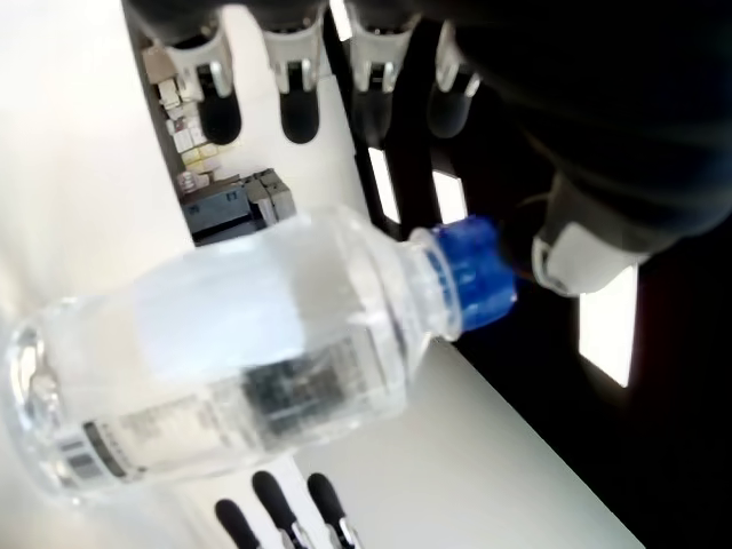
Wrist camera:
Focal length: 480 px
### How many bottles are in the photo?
There is one bottle.

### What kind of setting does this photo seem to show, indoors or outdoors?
Indoors

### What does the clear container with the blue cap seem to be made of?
It seems to be made of transparent plastic.

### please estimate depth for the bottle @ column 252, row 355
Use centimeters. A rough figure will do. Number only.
10

